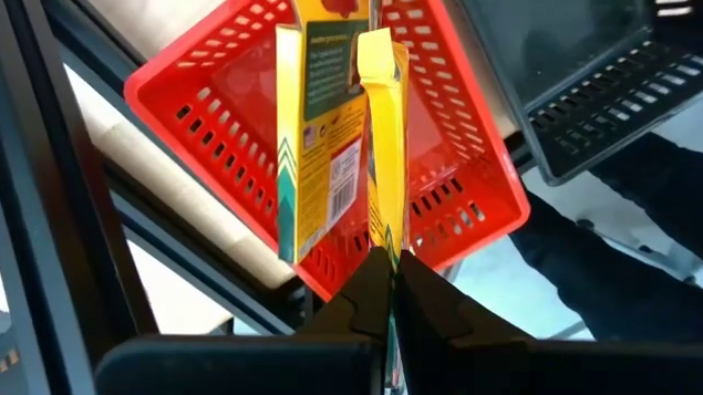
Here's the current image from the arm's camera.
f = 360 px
Question: Can you tell if the red basket at pixel x=462, y=209 is more than 10 centimetres away from the camera? Reply YES or NO.
Answer: YES

Question: Can you tell if the surface at x=130, y=260 is more than 5 centimetres away from the camera? Reply YES or NO.
Answer: YES

Question: Can you tell if the surface at x=494, y=113 is more than 28 centimetres away from the camera? Reply YES or NO.
Answer: NO

Question: Can you tell if the surface at x=235, y=173 is more than 35 centimetres away from the camera? Reply YES or NO.
Answer: NO

